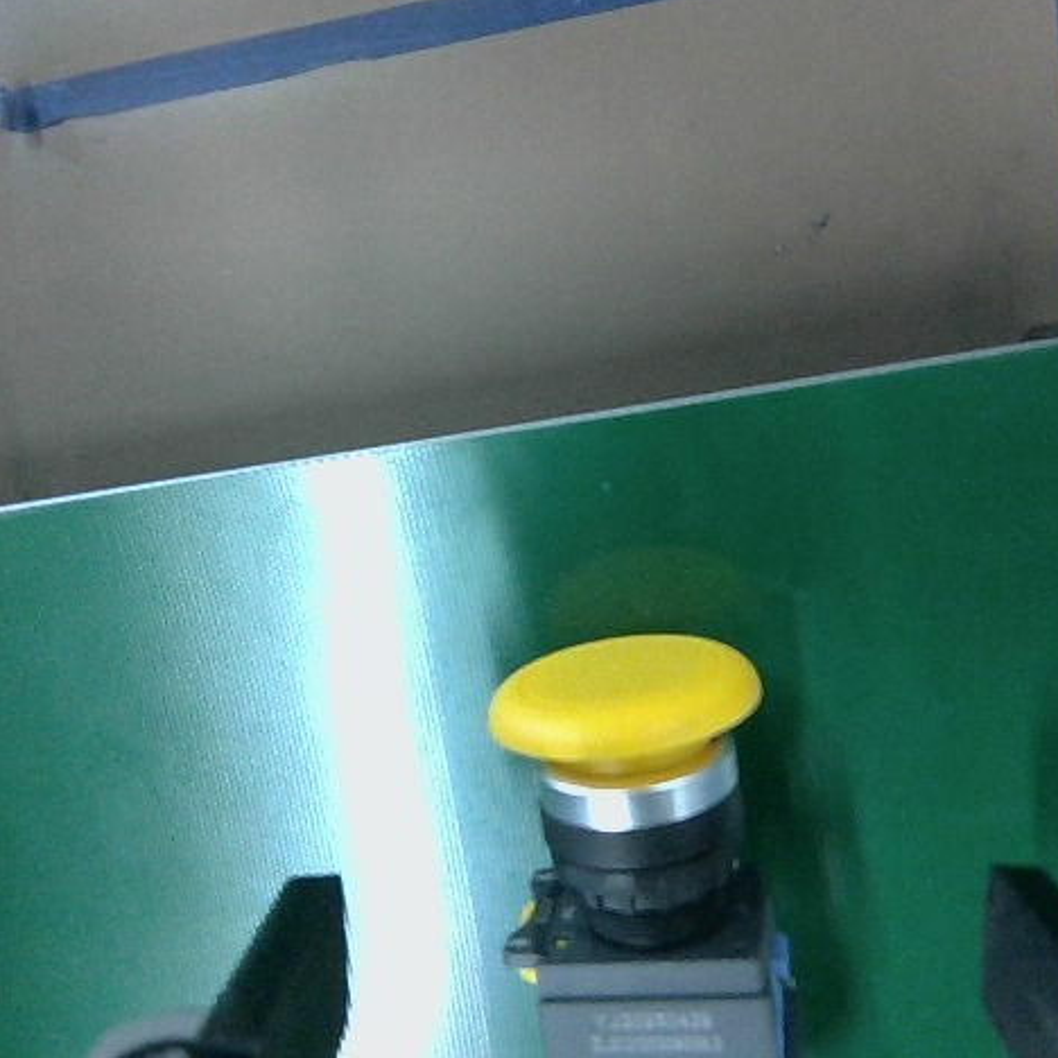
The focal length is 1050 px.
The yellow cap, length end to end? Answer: 0.039 m
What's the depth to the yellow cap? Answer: 0.147 m
